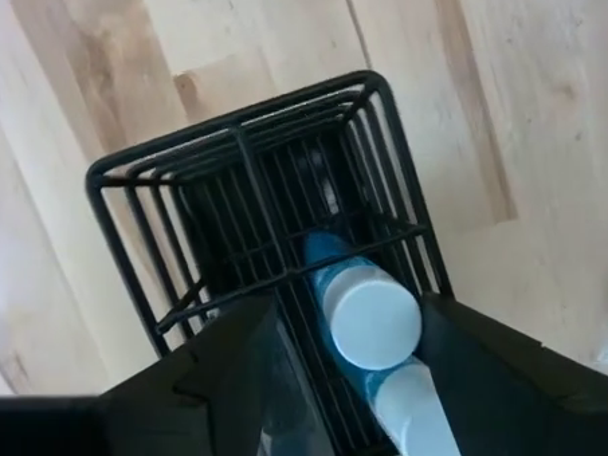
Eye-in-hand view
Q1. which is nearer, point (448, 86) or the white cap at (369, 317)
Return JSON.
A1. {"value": "white cap at (369, 317)"}

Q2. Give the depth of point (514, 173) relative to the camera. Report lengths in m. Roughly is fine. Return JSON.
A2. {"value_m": 0.20}

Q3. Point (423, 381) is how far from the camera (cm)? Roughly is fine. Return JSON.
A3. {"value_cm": 11}

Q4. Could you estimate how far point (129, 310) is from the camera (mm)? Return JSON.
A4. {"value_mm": 216}

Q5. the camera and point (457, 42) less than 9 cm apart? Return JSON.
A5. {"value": false}

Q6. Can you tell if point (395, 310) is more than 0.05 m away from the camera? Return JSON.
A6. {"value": true}

